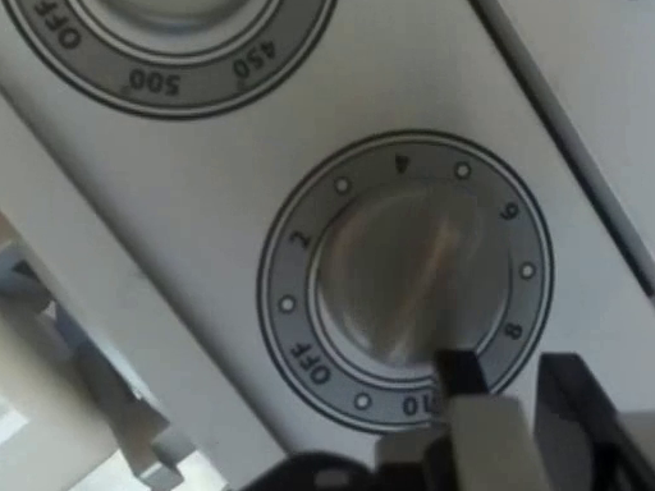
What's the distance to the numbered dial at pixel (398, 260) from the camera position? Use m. 0.167 meters
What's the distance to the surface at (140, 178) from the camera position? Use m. 0.158 meters
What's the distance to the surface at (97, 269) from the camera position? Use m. 0.154 meters
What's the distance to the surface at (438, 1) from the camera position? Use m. 0.166 meters
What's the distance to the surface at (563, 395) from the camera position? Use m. 0.155 meters
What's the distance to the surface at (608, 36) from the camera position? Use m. 0.172 meters
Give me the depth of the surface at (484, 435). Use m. 0.129 meters
